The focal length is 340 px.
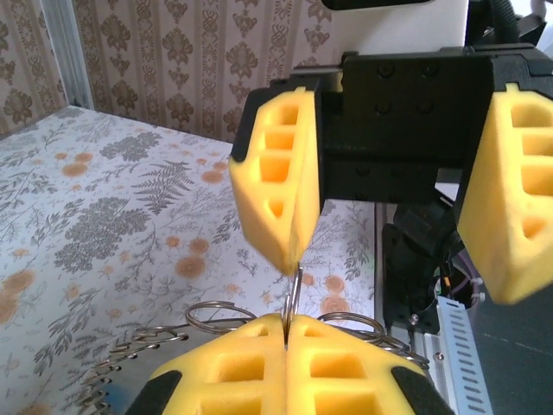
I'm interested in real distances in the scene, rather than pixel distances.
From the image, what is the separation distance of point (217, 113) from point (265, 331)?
0.745 m

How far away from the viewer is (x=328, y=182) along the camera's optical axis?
6.45 inches

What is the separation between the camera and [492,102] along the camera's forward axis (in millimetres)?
105

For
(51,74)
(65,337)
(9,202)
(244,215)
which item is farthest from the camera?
(51,74)

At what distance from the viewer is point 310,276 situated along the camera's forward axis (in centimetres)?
47.9

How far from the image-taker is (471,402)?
14.64 inches

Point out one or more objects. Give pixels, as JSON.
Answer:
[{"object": "keyring", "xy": [293, 298]}]

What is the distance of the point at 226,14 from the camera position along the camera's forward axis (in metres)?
0.640

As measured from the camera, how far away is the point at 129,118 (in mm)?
753

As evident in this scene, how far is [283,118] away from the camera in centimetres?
12.3

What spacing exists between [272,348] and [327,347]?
0.039 feet

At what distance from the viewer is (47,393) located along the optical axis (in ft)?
1.046

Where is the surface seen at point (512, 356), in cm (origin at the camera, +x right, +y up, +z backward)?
(29.8, -18.9, -42.5)

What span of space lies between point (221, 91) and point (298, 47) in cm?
19.4

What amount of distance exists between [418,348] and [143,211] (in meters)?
0.440

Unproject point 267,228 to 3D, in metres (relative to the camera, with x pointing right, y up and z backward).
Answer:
(-0.003, -0.006, -0.095)

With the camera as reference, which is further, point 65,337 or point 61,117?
point 61,117

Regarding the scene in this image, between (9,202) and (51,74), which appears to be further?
(51,74)
